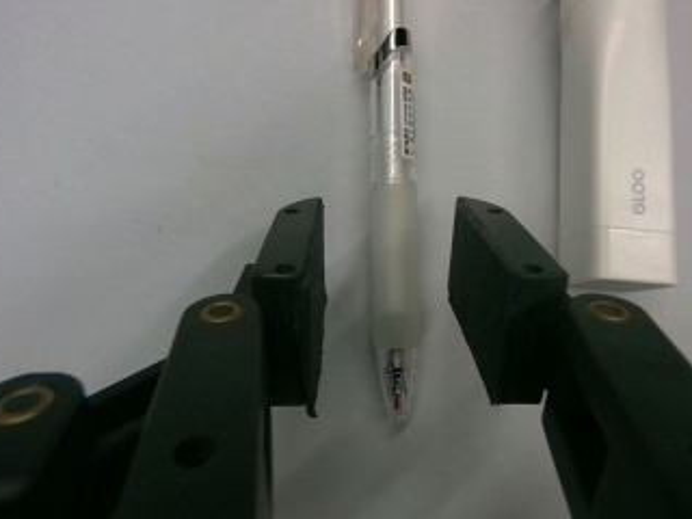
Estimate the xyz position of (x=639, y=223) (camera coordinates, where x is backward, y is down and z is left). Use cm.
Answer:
(-10.1, -0.8, -6.5)

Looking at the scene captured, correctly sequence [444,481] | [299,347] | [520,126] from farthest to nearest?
[520,126] > [444,481] > [299,347]

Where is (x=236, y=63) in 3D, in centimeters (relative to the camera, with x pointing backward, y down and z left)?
(-12.7, -5.3, 3.0)

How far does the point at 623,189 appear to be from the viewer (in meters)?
0.103

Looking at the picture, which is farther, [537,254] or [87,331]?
[87,331]

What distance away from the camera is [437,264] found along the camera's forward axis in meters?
0.116

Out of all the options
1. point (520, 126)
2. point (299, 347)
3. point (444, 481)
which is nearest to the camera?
point (299, 347)

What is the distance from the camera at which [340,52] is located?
0.423 ft

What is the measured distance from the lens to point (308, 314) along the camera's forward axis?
7.7cm

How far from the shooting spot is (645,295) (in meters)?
0.117

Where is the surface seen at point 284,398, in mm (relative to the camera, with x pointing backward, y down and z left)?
(-82, 24, 11)

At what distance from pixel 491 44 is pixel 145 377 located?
0.122m

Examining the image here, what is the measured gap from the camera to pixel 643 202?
102 millimetres

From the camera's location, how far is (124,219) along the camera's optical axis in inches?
4.59

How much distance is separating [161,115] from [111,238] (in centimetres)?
3.5

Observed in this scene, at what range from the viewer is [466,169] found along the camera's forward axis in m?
0.122

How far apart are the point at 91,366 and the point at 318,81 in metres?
0.091

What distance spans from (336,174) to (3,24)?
3.94 inches

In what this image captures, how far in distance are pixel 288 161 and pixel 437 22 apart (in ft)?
0.195

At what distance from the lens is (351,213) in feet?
0.390

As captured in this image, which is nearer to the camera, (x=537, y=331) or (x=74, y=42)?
(x=537, y=331)

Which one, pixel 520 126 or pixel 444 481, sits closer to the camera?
pixel 444 481
